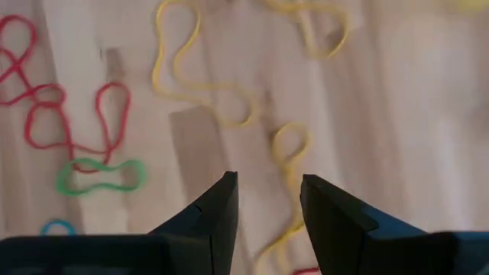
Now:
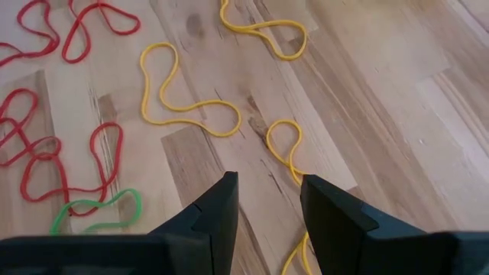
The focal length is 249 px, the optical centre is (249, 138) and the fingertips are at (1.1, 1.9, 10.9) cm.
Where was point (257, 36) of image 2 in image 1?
[294, 20]
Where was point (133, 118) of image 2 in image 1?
[142, 83]
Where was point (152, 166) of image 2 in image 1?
[157, 141]
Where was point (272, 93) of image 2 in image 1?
[291, 91]
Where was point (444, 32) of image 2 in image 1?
out of view
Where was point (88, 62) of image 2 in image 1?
[95, 1]
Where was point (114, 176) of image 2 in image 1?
[118, 143]
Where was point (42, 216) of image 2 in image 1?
[47, 164]
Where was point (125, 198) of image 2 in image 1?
[129, 165]
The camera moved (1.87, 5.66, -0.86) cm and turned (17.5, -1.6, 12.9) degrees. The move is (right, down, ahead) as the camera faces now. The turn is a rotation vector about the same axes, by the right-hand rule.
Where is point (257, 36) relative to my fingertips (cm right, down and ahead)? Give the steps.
Same point in image 1: (294, 20)
Lens distortion: small
With the camera's turn undone = (294, 20) rotated by (-17.5, 1.6, -12.9) degrees = (280, 96)
Shift in y = 96 - 36 = 60 px
Pixels from centre = 96 - 138 = -42 px
Depth = (focal length × move down - pixels from centre × move ahead) / shift = (249 × 5.66 - (-42) × (-0.86)) / 60 = (1409.34 - 36.12) / 60 = 1373.22 / 60 = 22.9 cm
Right of the camera = (x - centre x) × depth / focal length = (257 - 249) × 22.9 / 249 = 0.7 cm
Down from the camera = (y - centre y) × depth / focal length = (36 - 138) × 22.9 / 249 = -9.4 cm
Offset = (right, down, depth) - fingertips = (0.7, -9.4, 22.9) - (1.1, 1.9, 10.9) = (-0.4, -11.3, 12.0) cm
Between the fingers? no
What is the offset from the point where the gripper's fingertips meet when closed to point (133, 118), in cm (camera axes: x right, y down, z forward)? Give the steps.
Same point in image 1: (142, 83)
Lens distortion: small
With the camera's turn undone = (142, 83) rotated by (-17.5, 1.6, -12.9) degrees = (150, 184)
Shift in y = 184 - 118 = 66 px
Pixels from centre = 184 - 138 = 46 px
Depth = (focal length × move down - pixels from centre × move ahead) / shift = (249 × 5.66 - 46 × (-0.86)) / 66 = (1409.34 - (-39.56)) / 66 = 1448.9 / 66 = 22.0 cm
Right of the camera = (x - centre x) × depth / focal length = (133 - 249) × 22.0 / 249 = -10.2 cm
Down from the camera = (y - centre y) × depth / focal length = (118 - 138) × 22.0 / 249 = -1.8 cm
Offset = (right, down, depth) - fingertips = (-10.2, -1.8, 22.0) - (1.1, 1.9, 10.9) = (-11.3, -3.7, 11.1) cm
Between the fingers? no
